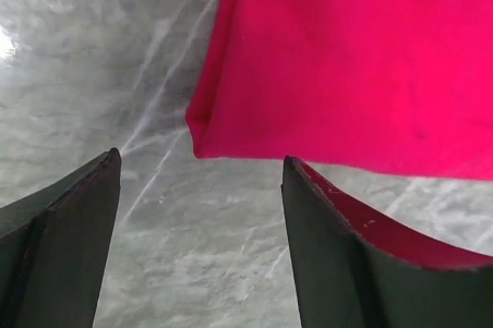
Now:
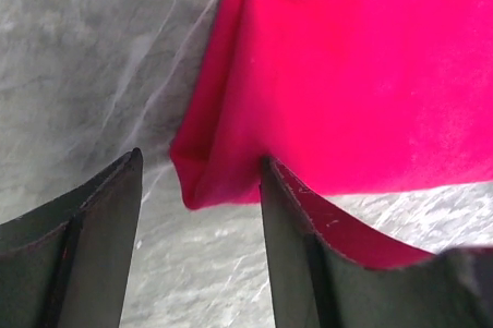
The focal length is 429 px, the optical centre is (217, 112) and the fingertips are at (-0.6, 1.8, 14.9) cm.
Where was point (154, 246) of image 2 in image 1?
[174, 203]
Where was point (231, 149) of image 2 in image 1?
[231, 112]
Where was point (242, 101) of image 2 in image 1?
[239, 73]
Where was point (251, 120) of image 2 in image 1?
[245, 91]
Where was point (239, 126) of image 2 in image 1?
[235, 96]
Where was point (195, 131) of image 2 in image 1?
[204, 99]
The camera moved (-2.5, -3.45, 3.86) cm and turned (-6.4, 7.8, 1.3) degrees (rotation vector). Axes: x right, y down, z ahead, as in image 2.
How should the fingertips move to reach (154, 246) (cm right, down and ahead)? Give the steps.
Same point in image 1: (174, 203)
Lens distortion: small
With the camera's turn undone = (174, 203) rotated by (6.4, -7.8, -1.3) degrees = (117, 157)
Disparity in y = 157 - 246 = -89 px
Pixels from centre = 157 - 112 = 45 px
Depth = (focal length * move down - pixels from centre * move ahead) / disparity = (429 * (-3.45) - 45 * 3.86) / (-89) = (-1480.05 - 173.7) / (-89) = -1653.75 / (-89) = 18.6 cm
Right of the camera = (x - centre x) * depth / focal length = (154 - 217) * 18.6 / 429 = -2.7 cm
Down from the camera = (y - centre y) * depth / focal length = (246 - 112) * 18.6 / 429 = 5.8 cm
Offset = (right, down, depth) - fingertips = (-2.7, 5.8, 18.6) - (-0.6, 1.8, 14.9) = (-2.1, 4.0, 3.7) cm
Between the fingers? no
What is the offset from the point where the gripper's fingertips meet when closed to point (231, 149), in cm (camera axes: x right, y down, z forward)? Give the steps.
Same point in image 1: (231, 112)
Lens distortion: small
With the camera's turn undone = (231, 112) rotated by (6.4, -7.8, -1.3) degrees = (172, 64)
Disparity in y = 64 - 149 = -85 px
Pixels from centre = 64 - 112 = -48 px
Depth = (focal length * move down - pixels from centre * move ahead) / disparity = (429 * (-3.45) - (-48) * 3.86) / (-85) = (-1480.05 - (-185.28)) / (-85) = -1294.77 / (-85) = 15.2 cm
Right of the camera = (x - centre x) * depth / focal length = (231 - 217) * 15.2 / 429 = 0.5 cm
Down from the camera = (y - centre y) * depth / focal length = (149 - 112) * 15.2 / 429 = 1.3 cm
Offset = (right, down, depth) - fingertips = (0.5, 1.3, 15.2) - (-0.6, 1.8, 14.9) = (1.1, -0.5, 0.3) cm
Between the fingers? maybe
